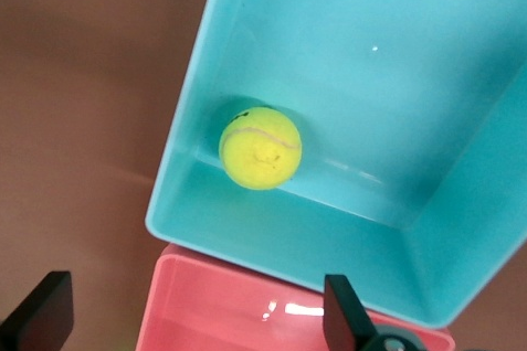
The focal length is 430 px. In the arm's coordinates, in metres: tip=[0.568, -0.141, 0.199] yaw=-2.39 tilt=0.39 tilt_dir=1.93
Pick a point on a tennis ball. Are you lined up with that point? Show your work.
Tennis ball: at (261, 142)
Going straight down, the gripper lands at: (253, 87)
Gap right in the image ~ 0.011 m
Gap up in the image ~ -0.022 m
Image right, in the arm's axes = (cos(yaw), sin(yaw)) = (cos(-2.39), sin(-2.39)) = (-0.731, -0.683)
Image up, in the arm's axes = (-sin(yaw), cos(yaw)) = (0.683, -0.731)
Move = gap right * image right + gap up * image up = 0.011 * (-0.731, -0.683) + (-0.022) * (0.683, -0.731) = (-0.023, 0.009) m
New position = tip + move = (0.568, -0.141) + (-0.023, 0.009) = (0.545, -0.132) m
Length of the move = sqrt((-0.023)**2 + 0.009**2) = 0.025 m
Lined up (within 0.02 m)? 0.025 >= 0.02, so no
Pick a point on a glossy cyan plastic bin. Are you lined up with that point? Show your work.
Glossy cyan plastic bin: at (393, 6)
Going straight down, the gripper lands at: (253, 87)
Gap right in the image ~ 0.098 m
Gap up in the image ~ 0.067 m
Image right, in the arm's axes = (cos(yaw), sin(yaw)) = (cos(-2.39), sin(-2.39)) = (-0.731, -0.683)
Image up, in the arm's axes = (-sin(yaw), cos(yaw)) = (0.683, -0.731)
Move = gap right * image right + gap up * image up = 0.098 * (-0.731, -0.683) + 0.067 * (0.683, -0.731) = (-0.026, -0.116) m
New position = tip + move = (0.568, -0.141) + (-0.026, -0.116) = (0.542, -0.257) m
Length of the move = sqrt((-0.026)**2 + (-0.116)**2) = 0.119 m
Lined up (within 0.02 m)? 0.119 >= 0.02, so no
